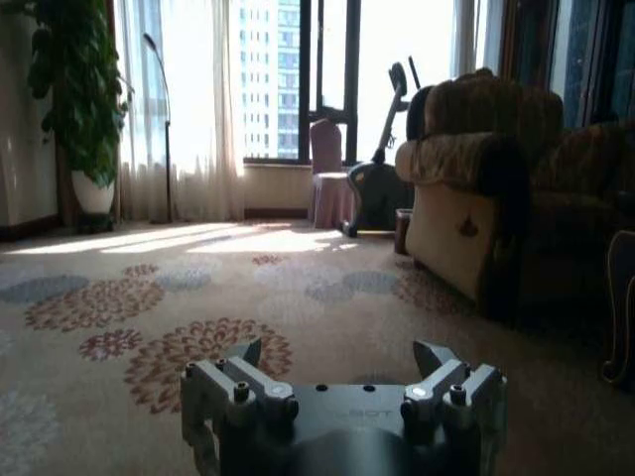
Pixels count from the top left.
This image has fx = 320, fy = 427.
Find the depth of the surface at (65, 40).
2573 mm
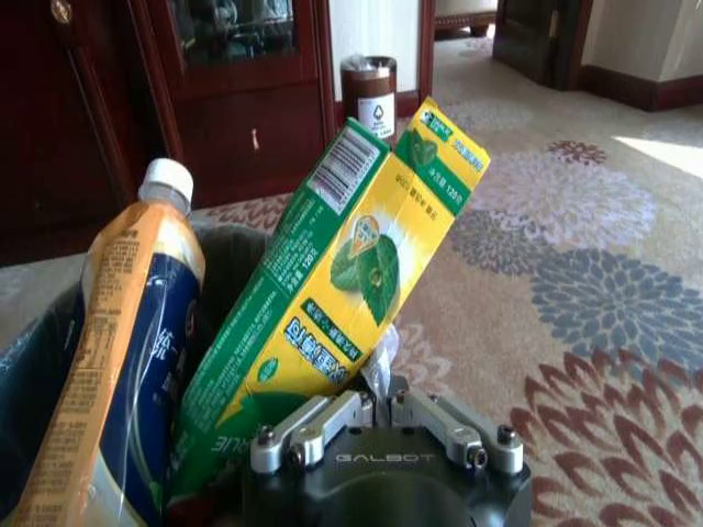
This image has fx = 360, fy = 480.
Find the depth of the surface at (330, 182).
173 mm
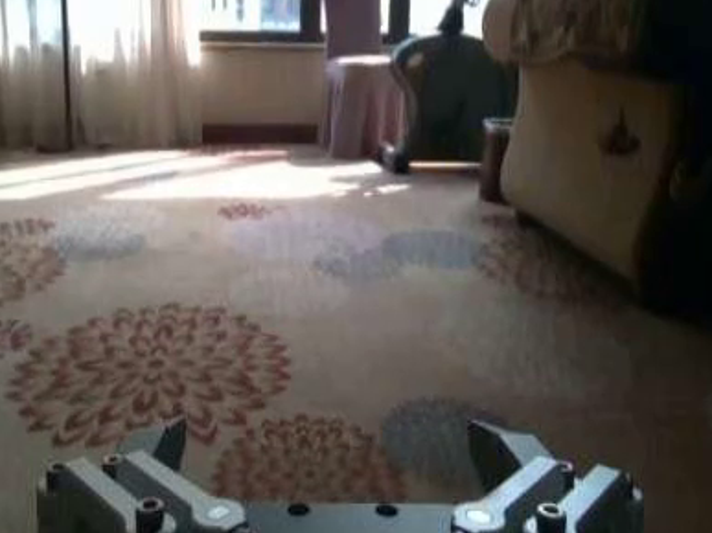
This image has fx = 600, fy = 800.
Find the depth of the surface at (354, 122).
3405 mm
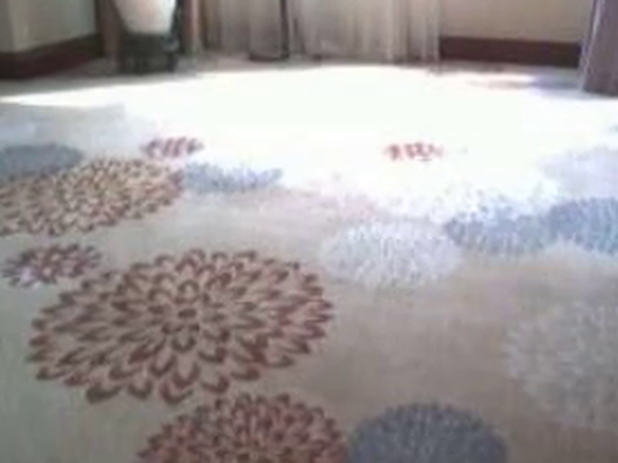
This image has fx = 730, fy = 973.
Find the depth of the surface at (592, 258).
1605 mm
